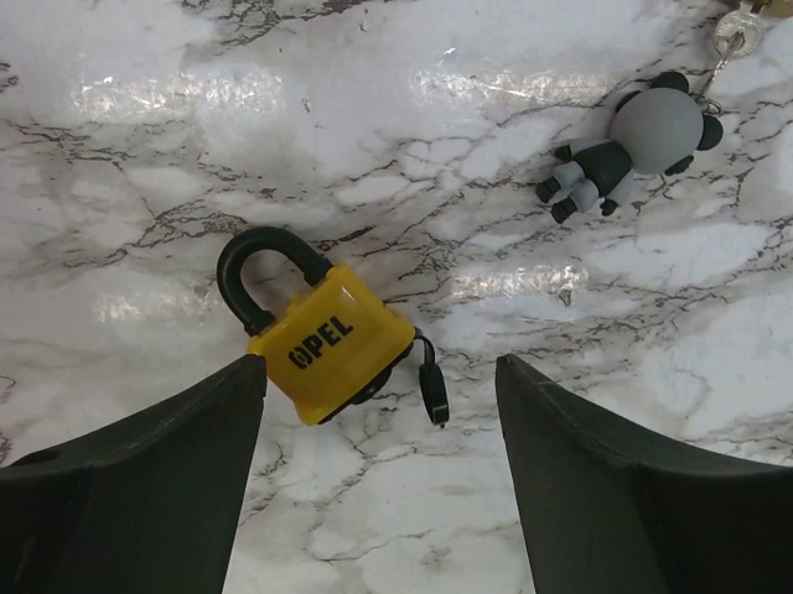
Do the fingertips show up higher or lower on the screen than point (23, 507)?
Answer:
Higher.
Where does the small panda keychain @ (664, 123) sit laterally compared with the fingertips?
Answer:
Right: 89 millimetres.
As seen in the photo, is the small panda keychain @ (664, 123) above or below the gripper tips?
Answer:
Above.
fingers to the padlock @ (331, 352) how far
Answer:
17 millimetres.
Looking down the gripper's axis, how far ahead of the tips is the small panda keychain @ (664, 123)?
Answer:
57 millimetres.
